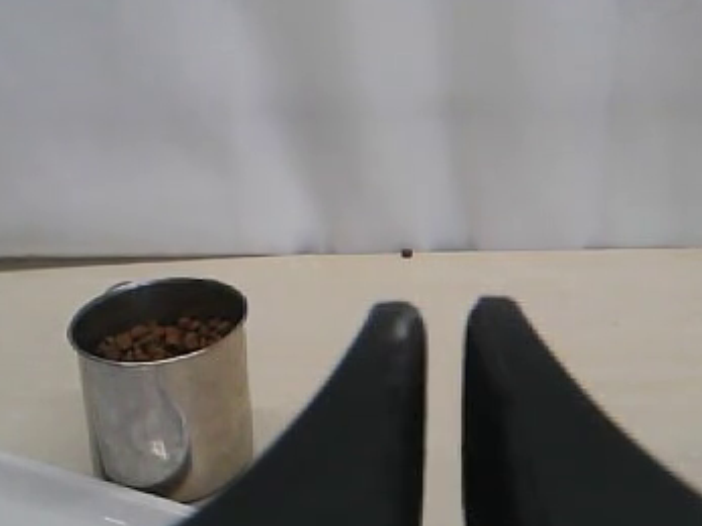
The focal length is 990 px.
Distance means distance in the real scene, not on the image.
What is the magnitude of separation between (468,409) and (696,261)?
632 mm

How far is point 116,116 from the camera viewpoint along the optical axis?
698mm

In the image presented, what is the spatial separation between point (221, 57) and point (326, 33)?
75mm

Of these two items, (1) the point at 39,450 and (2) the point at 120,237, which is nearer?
(1) the point at 39,450

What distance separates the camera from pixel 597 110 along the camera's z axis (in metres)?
0.686

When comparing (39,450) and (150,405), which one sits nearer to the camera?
(150,405)

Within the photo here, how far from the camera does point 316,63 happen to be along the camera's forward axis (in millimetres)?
681

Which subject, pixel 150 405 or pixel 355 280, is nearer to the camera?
pixel 150 405

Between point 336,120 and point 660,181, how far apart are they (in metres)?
0.238

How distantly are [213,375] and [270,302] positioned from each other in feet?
0.681

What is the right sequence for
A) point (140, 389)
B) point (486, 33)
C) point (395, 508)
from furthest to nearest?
point (486, 33) → point (140, 389) → point (395, 508)

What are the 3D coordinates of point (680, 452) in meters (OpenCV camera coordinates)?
(0.163, 0.093, 0.499)

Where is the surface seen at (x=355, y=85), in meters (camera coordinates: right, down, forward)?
(0.002, -0.123, 0.687)

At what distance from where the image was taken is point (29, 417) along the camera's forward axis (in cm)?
55.9

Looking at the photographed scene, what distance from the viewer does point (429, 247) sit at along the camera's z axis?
2.422ft

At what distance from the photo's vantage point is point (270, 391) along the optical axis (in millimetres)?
569

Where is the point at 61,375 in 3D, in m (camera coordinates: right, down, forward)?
(-0.165, 0.063, 0.596)

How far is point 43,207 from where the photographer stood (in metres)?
0.722

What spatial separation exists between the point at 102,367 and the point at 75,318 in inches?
1.88

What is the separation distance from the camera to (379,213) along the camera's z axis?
2.391 feet

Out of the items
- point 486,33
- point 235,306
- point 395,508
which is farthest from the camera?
point 486,33

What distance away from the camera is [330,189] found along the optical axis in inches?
28.42

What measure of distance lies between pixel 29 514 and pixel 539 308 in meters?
0.322
